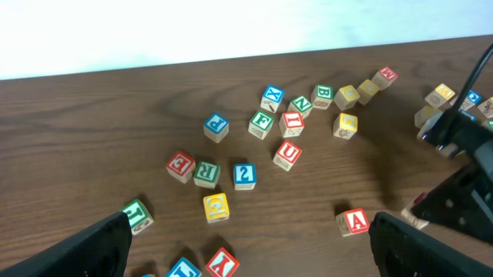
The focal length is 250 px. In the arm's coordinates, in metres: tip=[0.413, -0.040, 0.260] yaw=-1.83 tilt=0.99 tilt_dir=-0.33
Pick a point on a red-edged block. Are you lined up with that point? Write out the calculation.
Red-edged block: at (180, 165)
Where the gripper would land if lowered straight down: (224, 265)
Gap right in the picture ≈ -0.068 m
Gap up in the picture ≈ 0.125 m
Picture right, in the arm's axes = (cos(yaw), sin(yaw)) = (cos(-1.83), sin(-1.83)) = (-0.256, -0.967)
Picture up, in the arm's axes = (-sin(yaw), cos(yaw)) = (0.967, -0.256)
Move = gap right × picture right + gap up × picture up = -0.068 × (-0.256, -0.967) + 0.125 × (0.967, -0.256) = (0.138, 0.034) m
Target = tip + move = (0.413, -0.040) + (0.138, 0.034) = (0.551, -0.006) m
Distance to move = √(0.138² + 0.034²) = 0.142 m
Lined up (within 0.02 m)? 0.142 ≥ 0.02, so no
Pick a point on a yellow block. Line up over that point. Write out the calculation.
Yellow block: at (348, 121)
Where the gripper would land if lowered straight down: (224, 265)
Gap right in the picture ≈ 0.192 m
Gap up in the picture ≈ 0.215 m
Picture right, in the arm's axes = (cos(yaw), sin(yaw)) = (cos(-1.83), sin(-1.83)) = (-0.256, -0.967)
Picture up, in the arm's axes = (-sin(yaw), cos(yaw)) = (0.967, -0.256)
Move = gap right × picture right + gap up × picture up = 0.192 × (-0.256, -0.967) + 0.215 × (0.967, -0.256) = (0.159, -0.241) m
Target = tip + move = (0.413, -0.040) + (0.159, -0.241) = (0.572, -0.281) m
Distance to move = √(0.159² + (-0.241)²) = 0.289 m
Lined up before the move (within 0.02 m)? 0.289 ≥ 0.02, so no
